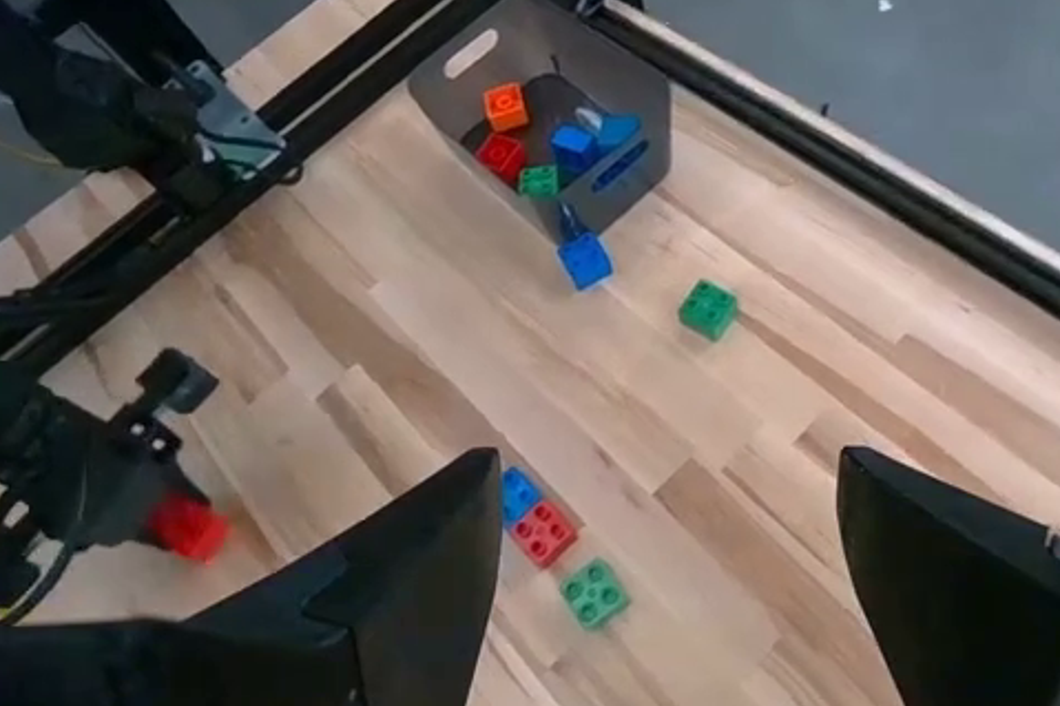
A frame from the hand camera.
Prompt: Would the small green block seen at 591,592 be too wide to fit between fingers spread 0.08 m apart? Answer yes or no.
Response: No

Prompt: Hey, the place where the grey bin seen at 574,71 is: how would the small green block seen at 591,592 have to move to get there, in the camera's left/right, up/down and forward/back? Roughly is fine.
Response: Left 0.02 m, up 0.40 m and forward 0.19 m

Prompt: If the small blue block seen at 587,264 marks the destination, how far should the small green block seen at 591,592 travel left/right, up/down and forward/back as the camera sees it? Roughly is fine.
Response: Left 0.01 m, up 0.22 m and forward 0.10 m

